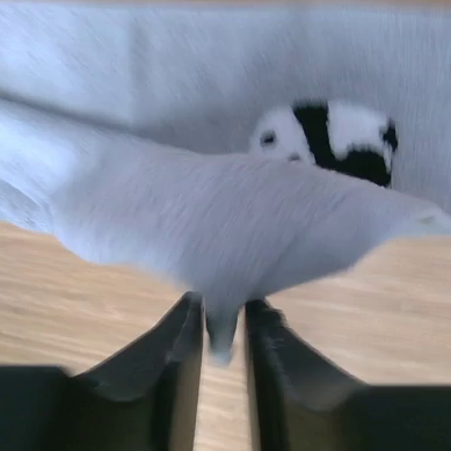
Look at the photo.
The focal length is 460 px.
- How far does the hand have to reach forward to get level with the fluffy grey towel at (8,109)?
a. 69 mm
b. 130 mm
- b
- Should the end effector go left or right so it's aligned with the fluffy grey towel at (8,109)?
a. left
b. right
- a
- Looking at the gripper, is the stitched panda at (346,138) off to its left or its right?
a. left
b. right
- b
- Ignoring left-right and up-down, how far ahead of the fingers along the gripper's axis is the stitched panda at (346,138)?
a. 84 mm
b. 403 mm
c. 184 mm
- a
